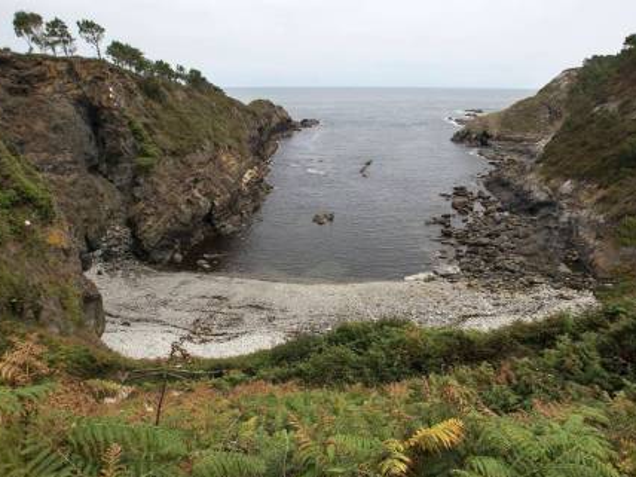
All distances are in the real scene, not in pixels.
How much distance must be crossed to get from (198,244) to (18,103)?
21721 millimetres

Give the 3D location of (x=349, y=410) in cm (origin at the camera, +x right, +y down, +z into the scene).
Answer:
(60, 326, 792)

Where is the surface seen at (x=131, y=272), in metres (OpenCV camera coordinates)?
(-16.47, 3.14, 37.99)

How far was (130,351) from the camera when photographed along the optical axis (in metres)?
24.2

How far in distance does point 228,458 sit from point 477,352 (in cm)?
1179

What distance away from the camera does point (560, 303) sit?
2967 centimetres

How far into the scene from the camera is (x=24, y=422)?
4288 mm

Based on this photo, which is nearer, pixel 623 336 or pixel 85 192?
pixel 623 336

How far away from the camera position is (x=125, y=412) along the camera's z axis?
6948 mm

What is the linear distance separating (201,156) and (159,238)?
16.0 m

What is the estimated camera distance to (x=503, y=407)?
28.9ft

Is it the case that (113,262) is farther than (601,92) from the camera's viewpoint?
No

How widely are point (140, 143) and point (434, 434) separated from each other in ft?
165

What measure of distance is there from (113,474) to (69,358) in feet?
40.2

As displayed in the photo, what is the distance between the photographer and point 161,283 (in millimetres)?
35981

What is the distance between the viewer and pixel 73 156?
43040 mm

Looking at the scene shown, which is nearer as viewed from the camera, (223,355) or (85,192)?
(223,355)

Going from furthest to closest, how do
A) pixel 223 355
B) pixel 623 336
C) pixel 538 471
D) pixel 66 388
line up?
pixel 223 355 → pixel 623 336 → pixel 66 388 → pixel 538 471

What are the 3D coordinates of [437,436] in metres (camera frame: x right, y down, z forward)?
(1.25, 2.08, 4.38)

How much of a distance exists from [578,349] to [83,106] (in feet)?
167

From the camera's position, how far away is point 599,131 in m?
56.2

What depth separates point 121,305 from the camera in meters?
31.9

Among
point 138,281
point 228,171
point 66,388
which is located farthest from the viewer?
point 228,171
